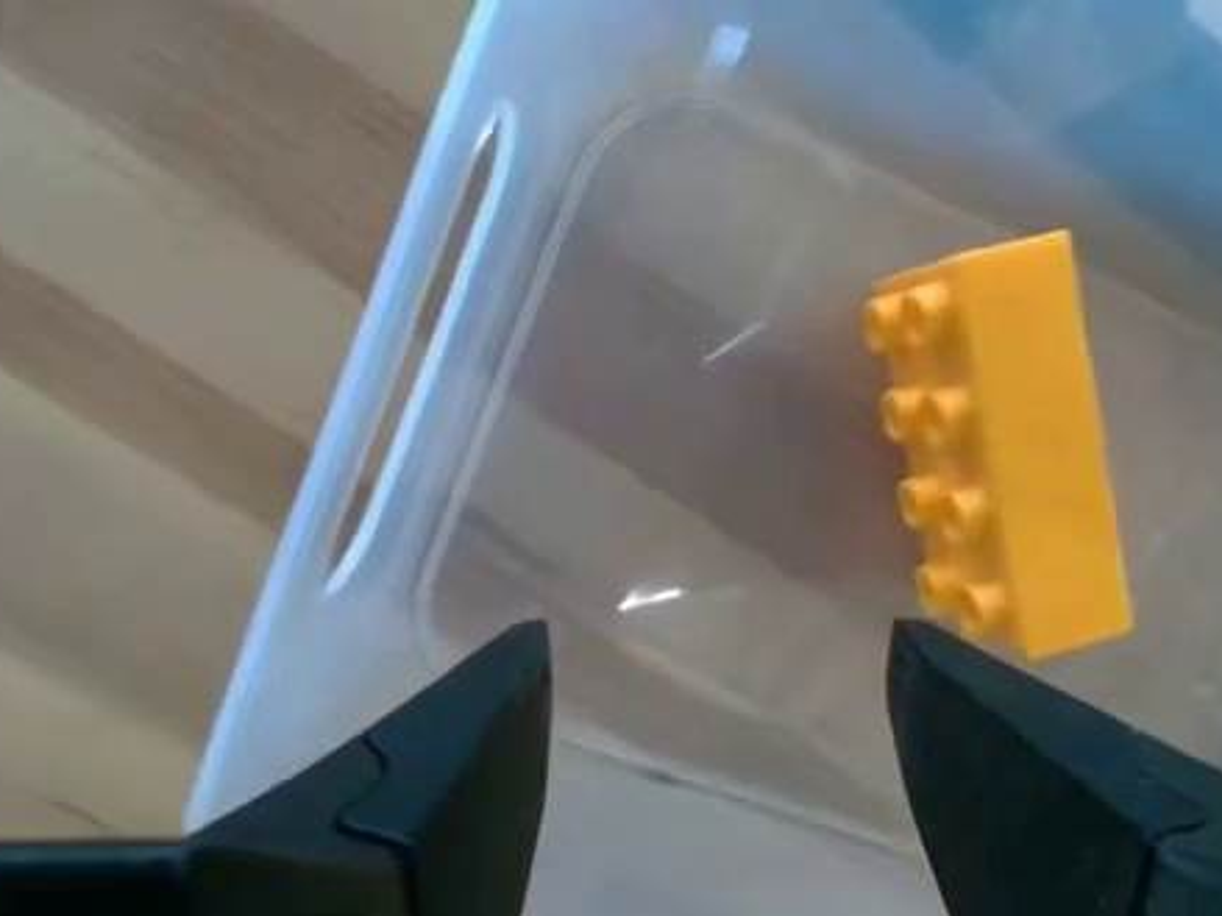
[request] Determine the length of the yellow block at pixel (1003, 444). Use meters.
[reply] 0.064 meters
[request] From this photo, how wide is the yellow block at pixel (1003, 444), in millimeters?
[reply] 33 millimeters
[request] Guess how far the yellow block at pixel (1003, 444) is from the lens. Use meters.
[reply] 0.137 meters
